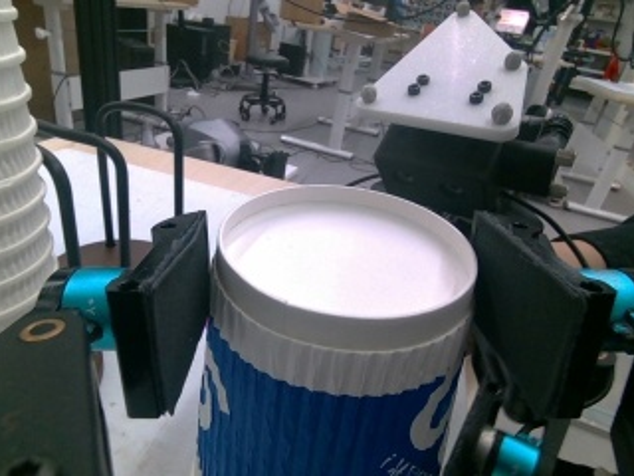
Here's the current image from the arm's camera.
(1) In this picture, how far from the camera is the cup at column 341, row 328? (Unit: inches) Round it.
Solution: Approximately 3 inches.
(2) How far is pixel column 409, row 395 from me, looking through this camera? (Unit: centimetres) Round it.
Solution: Approximately 8 centimetres.
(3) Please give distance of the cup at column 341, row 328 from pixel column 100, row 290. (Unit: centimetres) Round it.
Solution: Approximately 5 centimetres.
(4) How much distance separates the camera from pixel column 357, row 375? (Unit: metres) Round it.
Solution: Approximately 0.08 metres.
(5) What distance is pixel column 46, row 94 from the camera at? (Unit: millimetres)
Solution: Approximately 2308 millimetres.
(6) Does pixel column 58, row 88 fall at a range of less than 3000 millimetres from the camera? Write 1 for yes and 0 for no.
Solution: 1
